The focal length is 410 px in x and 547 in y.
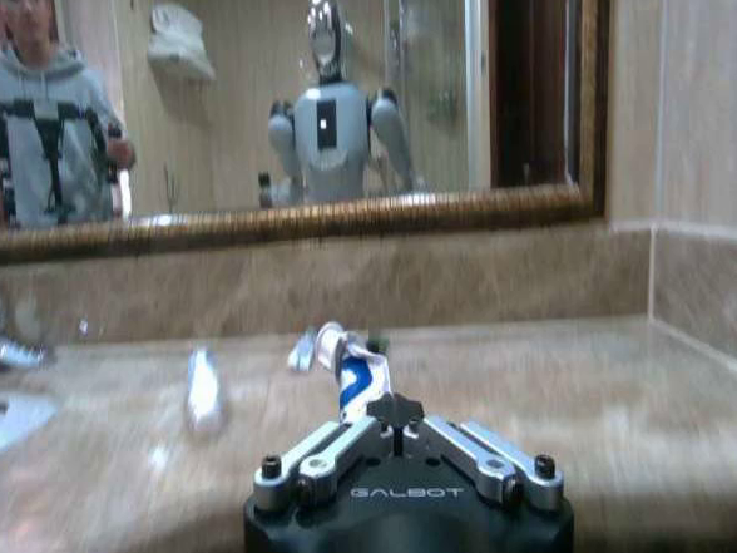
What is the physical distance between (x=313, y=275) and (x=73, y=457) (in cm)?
39.3

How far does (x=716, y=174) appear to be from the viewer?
1.794 feet

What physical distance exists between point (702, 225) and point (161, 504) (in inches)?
28.56

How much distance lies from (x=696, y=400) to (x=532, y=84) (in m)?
1.404

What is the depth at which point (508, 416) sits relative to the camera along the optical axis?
0.450 metres

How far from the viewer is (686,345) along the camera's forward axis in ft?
1.920

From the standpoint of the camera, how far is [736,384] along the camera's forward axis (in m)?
0.475

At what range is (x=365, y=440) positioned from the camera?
0.549ft

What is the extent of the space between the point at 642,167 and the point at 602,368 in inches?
11.95

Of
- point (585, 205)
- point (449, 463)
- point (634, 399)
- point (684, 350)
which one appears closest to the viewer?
point (449, 463)

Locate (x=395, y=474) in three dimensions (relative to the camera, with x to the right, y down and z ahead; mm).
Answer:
(9, 53, 144)

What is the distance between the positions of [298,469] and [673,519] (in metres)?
0.335

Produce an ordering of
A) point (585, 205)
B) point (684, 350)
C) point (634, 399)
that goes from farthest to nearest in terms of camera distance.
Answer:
1. point (585, 205)
2. point (684, 350)
3. point (634, 399)

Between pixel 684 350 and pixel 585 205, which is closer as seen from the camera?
pixel 684 350

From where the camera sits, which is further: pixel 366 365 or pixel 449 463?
pixel 366 365

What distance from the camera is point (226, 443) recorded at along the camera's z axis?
0.446 meters

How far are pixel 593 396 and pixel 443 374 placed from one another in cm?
18.3

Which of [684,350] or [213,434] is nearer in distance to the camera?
[213,434]

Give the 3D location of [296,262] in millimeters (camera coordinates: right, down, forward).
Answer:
(-129, -18, 731)

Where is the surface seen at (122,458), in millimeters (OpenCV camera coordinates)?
(-262, 145, 434)

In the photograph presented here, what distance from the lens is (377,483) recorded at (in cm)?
14.0

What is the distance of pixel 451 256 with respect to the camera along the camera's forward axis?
71.0 cm

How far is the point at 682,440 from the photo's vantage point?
387mm
